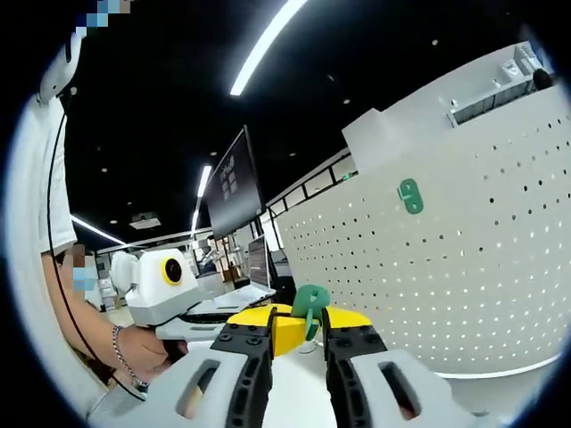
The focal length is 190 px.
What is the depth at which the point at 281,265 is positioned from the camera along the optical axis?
10.317 ft

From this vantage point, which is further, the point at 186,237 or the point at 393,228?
the point at 186,237

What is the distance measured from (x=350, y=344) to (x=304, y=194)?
4.659 m

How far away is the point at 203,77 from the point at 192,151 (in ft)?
4.438

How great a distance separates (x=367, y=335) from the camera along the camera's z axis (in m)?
0.073

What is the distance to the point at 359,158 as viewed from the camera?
2.746m

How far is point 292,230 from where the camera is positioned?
0.441 metres

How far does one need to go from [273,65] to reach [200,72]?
0.798 meters

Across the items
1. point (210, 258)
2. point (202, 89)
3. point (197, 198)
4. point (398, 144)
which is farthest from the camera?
point (210, 258)

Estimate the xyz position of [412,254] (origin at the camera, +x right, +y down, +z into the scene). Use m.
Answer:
(0.158, 0.048, 0.218)

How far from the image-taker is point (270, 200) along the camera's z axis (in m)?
5.423

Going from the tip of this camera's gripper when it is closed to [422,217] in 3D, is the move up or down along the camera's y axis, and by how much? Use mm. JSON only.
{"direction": "up", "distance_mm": 58}

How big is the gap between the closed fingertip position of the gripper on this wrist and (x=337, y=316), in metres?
0.035

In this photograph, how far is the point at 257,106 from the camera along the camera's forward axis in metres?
2.145

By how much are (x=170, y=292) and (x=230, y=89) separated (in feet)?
6.473

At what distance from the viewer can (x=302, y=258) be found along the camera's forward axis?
1.402ft

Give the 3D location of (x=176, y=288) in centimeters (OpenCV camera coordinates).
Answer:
(-11.3, 6.5, 14.3)

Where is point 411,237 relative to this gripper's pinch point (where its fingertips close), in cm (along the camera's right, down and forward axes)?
(14.2, -3.1, 8.9)

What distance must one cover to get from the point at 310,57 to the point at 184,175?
2.841 m

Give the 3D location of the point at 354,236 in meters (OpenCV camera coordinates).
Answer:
(0.096, 0.028, 0.298)

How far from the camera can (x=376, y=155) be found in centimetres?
249.6

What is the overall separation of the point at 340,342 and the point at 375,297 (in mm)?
247

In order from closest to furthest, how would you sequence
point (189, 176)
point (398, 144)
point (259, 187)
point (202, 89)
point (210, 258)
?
point (259, 187) < point (202, 89) < point (398, 144) < point (189, 176) < point (210, 258)

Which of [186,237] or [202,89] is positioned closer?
[202,89]

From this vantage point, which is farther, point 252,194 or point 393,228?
point 252,194

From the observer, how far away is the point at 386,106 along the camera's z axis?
2.390 metres

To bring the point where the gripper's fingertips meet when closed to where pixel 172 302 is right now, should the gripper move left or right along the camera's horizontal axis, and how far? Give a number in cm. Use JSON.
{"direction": "left", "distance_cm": 12.4}
